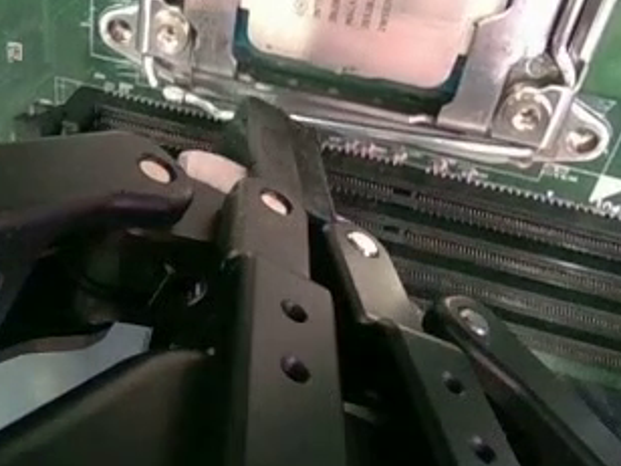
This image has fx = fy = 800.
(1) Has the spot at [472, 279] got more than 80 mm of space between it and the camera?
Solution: yes
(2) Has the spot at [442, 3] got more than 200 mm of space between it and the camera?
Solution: no
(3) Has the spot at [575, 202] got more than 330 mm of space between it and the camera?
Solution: no
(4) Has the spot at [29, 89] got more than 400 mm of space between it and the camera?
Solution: no
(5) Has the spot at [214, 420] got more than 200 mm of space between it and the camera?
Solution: no
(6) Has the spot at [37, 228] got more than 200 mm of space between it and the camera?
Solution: no
